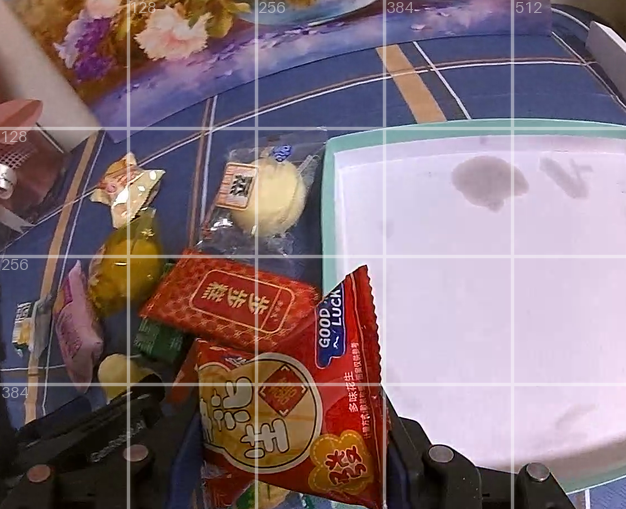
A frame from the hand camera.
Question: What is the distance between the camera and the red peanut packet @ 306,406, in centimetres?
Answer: 8 cm or so.

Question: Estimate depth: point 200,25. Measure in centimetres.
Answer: It's 30 cm away.

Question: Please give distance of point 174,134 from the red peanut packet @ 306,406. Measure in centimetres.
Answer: Looks like 36 cm.

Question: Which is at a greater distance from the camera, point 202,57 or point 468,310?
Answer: I'd go with point 202,57.

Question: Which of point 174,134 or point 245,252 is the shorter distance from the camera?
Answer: Point 245,252, I think.

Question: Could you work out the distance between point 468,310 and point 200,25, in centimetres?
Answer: The distance is about 37 cm.

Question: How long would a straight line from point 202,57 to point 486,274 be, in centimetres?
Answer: Just about 35 cm.

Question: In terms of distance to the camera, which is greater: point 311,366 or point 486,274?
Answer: Farther: point 486,274

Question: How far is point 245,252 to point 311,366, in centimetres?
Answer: ~15 cm

